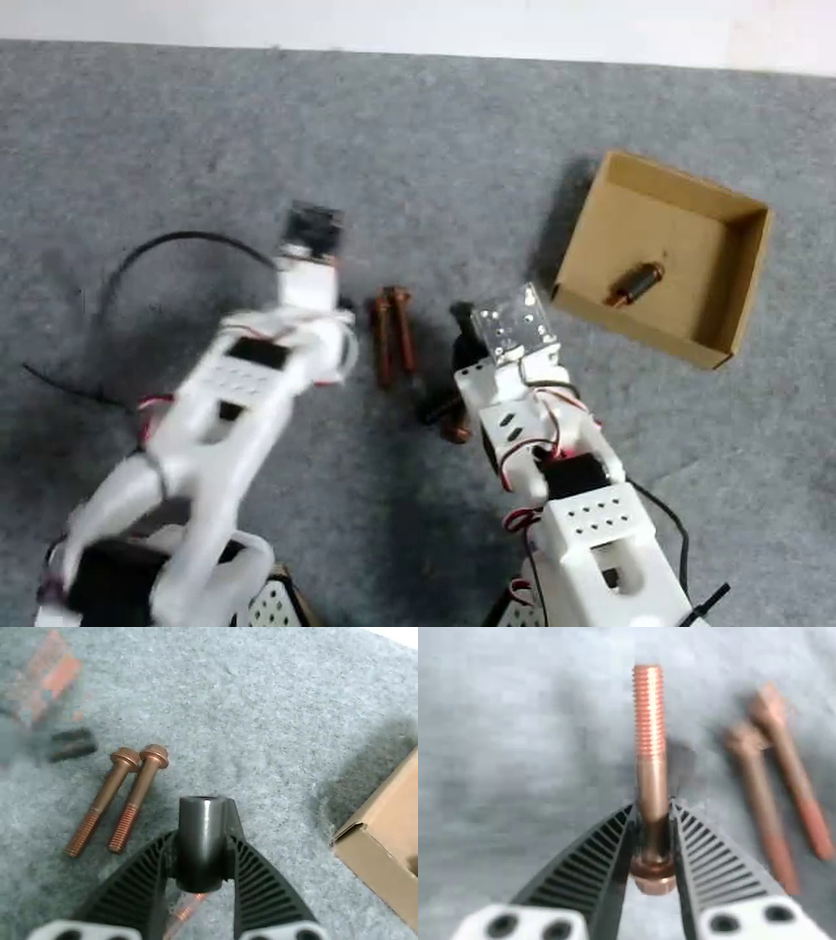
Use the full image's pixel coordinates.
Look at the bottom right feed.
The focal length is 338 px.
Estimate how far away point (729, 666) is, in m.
0.146
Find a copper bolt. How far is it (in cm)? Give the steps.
Position in the image: (649, 726)
Opposite edges: (640, 665), (654, 894)
Span in the image = sqrt((654 - 640)**2 + (894 - 665)**2) = 229 px
True span ~ 7.9 cm
Depth = focal length * true span / span in the image = 338 * 7.9 / 229 = 11.7 cm
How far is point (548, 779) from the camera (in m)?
0.143
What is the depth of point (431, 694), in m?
0.144
